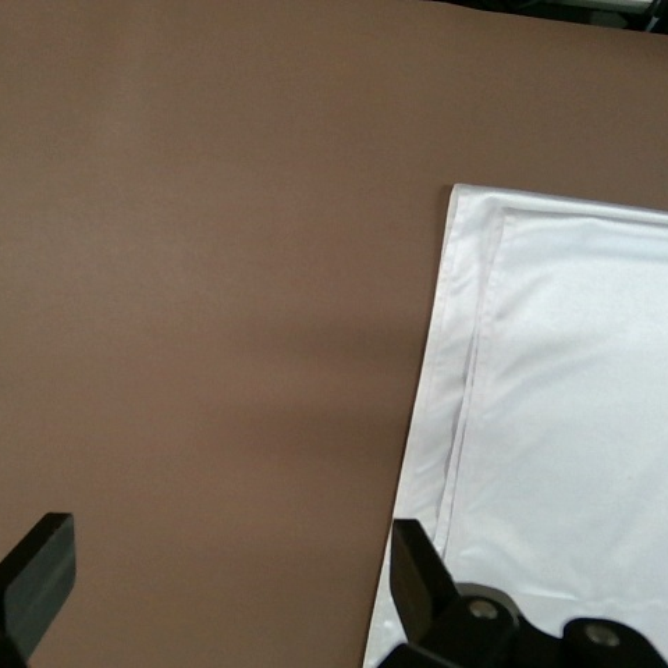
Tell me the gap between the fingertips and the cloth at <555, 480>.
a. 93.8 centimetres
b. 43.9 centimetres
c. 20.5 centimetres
b

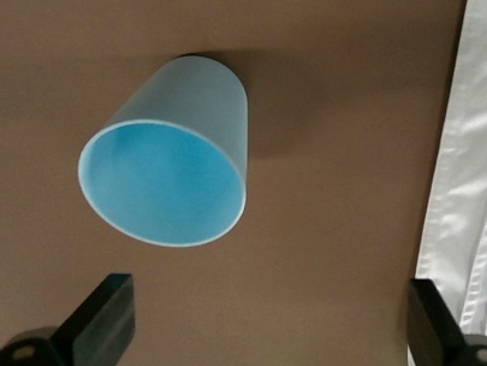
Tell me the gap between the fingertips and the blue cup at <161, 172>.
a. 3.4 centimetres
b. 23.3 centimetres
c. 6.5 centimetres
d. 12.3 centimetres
d

